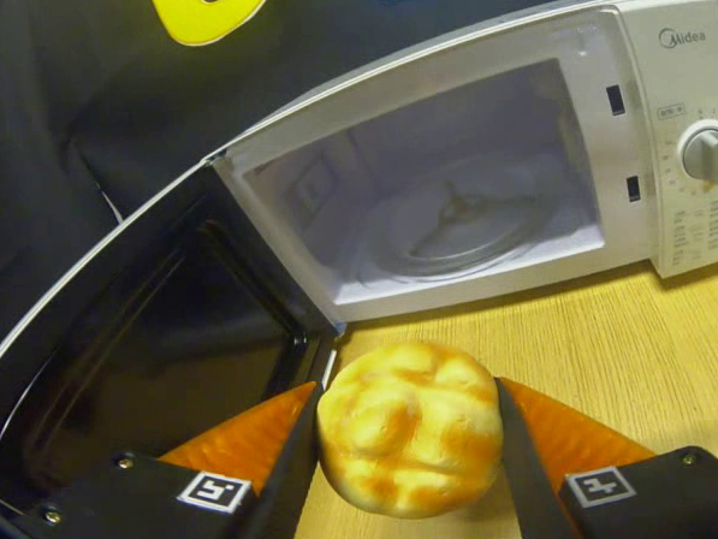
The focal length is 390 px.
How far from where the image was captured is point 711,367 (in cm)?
18.2

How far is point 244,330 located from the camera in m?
0.313

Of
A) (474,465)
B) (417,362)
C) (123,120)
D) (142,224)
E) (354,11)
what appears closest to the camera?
(474,465)

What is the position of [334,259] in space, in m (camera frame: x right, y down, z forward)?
(-0.024, -0.011, 0.381)

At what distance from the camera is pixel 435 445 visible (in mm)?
107

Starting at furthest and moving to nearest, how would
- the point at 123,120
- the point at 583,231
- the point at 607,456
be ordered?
the point at 123,120, the point at 583,231, the point at 607,456

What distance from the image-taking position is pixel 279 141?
26.4 centimetres

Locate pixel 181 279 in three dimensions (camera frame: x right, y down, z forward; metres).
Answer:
(-0.131, 0.011, 0.270)

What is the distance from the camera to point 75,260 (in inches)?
29.71

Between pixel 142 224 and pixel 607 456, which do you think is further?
pixel 142 224

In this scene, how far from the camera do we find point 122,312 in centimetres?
21.7

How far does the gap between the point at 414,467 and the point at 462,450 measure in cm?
1.6

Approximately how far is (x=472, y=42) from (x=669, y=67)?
12.3 centimetres

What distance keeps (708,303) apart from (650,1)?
9.99 inches

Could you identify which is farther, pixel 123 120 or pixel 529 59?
pixel 123 120

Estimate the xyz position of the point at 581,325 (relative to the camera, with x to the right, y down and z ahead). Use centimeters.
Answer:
(17.4, 5.5, 27.5)

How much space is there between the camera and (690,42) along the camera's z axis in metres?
0.120

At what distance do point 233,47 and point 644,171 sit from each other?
0.663m

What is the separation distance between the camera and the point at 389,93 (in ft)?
0.760

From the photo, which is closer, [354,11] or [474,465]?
[474,465]

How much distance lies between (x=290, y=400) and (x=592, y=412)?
206mm

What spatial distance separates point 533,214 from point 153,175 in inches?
30.90

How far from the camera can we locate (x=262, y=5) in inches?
19.69
